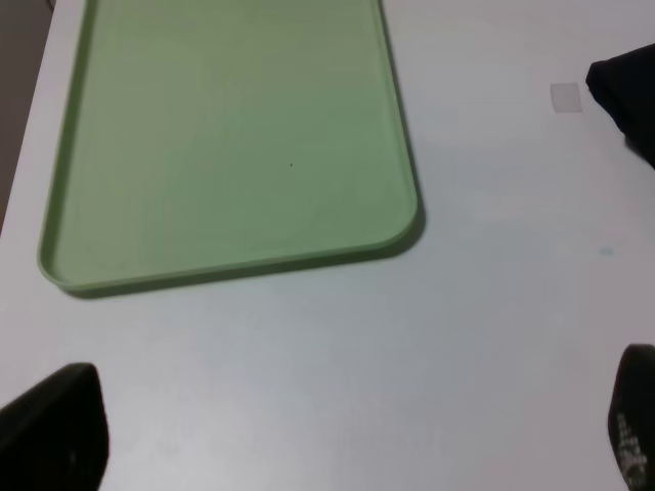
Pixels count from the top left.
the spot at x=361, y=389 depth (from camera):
37.0 cm
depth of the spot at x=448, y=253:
41.1 cm
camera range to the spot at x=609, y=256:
39.5 cm
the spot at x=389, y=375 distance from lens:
37.2 cm
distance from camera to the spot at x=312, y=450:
35.5 cm
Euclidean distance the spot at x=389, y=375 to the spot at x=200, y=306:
13.4 cm
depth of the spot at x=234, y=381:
38.3 cm
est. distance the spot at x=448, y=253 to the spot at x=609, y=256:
9.8 cm
